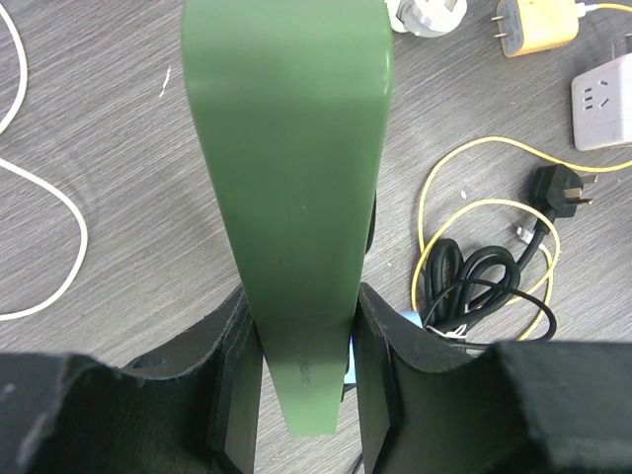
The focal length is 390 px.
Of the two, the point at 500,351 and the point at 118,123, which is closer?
the point at 500,351

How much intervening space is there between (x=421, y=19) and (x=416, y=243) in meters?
0.157

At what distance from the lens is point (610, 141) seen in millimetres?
271

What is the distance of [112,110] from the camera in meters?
0.276

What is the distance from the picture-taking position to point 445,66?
0.296m

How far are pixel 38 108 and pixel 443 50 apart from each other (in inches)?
11.82

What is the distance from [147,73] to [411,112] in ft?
0.644

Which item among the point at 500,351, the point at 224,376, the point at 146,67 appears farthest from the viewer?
the point at 146,67

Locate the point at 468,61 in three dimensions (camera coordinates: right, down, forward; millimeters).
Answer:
(117, -137, 297)

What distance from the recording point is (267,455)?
30.6 centimetres

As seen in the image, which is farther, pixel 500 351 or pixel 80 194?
pixel 80 194

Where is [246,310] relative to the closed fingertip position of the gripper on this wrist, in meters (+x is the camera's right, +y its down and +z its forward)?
(-0.016, 0.002, -0.040)

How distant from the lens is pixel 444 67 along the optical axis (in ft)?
0.971

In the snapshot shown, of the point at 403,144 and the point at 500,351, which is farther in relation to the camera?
the point at 403,144

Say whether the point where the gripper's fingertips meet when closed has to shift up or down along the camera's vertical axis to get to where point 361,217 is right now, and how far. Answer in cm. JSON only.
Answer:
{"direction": "up", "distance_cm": 2.3}

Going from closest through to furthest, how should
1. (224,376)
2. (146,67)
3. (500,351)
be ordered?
1. (500,351)
2. (224,376)
3. (146,67)

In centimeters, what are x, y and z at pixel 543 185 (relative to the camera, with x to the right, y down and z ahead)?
(17.2, -4.1, 29.2)

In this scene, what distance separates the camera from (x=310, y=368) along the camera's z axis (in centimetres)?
14.6

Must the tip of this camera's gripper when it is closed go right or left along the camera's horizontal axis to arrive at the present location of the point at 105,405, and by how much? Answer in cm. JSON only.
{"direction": "left", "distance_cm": 1.9}

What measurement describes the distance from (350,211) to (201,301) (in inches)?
9.38

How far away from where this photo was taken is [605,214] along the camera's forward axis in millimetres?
317

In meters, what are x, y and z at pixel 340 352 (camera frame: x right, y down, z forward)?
(0.008, 0.039, 0.135)

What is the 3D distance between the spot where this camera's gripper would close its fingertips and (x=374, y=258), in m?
0.160

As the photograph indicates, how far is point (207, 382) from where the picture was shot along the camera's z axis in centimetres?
6.7

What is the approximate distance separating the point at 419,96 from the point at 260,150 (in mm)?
263

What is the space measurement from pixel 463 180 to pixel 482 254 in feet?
0.196

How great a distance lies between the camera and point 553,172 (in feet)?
0.945
